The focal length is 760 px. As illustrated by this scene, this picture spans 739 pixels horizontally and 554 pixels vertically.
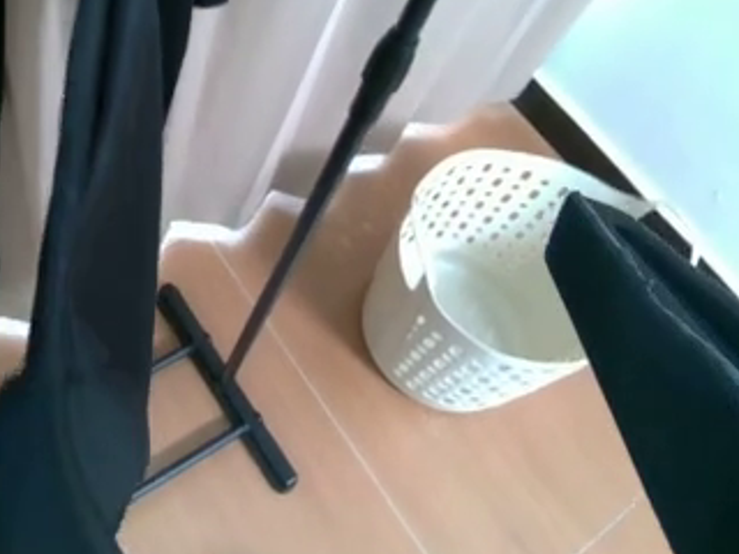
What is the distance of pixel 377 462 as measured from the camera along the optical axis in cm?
129.8

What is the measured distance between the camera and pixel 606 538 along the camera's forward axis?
1.38 meters

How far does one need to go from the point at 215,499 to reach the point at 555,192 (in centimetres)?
76.3

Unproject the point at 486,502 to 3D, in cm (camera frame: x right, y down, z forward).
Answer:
(18.9, 37.9, 133.1)

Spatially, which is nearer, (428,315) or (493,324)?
(428,315)

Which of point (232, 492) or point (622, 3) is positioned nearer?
point (232, 492)

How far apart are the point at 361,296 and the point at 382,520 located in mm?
415

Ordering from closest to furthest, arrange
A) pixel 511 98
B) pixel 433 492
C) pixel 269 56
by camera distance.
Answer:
pixel 269 56
pixel 433 492
pixel 511 98

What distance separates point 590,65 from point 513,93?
162 mm

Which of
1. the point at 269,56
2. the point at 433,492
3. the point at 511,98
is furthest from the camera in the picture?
the point at 511,98

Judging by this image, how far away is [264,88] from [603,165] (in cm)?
95.8

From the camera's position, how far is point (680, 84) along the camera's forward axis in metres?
1.56

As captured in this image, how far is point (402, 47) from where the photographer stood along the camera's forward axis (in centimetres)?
57.6

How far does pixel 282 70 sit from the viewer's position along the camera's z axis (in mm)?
989

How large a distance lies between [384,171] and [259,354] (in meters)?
0.52

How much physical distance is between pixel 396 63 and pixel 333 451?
2.751 feet

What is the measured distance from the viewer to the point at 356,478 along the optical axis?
50.08 inches

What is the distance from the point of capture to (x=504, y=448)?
1.39m

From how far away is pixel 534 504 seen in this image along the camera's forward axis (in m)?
1.36

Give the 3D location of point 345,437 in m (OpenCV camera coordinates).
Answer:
(-0.046, 0.274, 1.302)

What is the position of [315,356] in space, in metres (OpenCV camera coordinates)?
(-0.101, 0.143, 1.359)

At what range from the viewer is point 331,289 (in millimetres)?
1444
